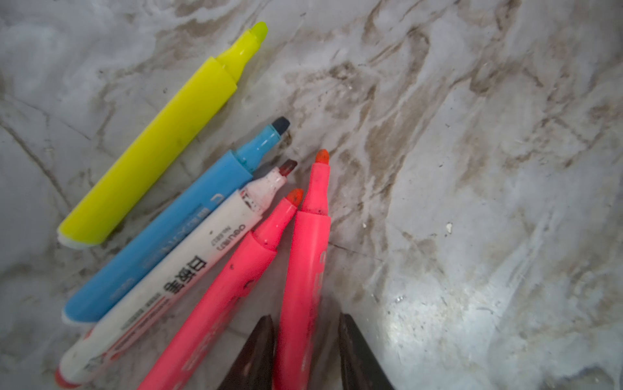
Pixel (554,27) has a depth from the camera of 0.10m.
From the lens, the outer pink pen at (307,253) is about 0.09m away.
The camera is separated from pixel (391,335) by 0.10m.
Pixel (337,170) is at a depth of 0.10m.
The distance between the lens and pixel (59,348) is 0.10m.
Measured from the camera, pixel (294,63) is 0.10m away.
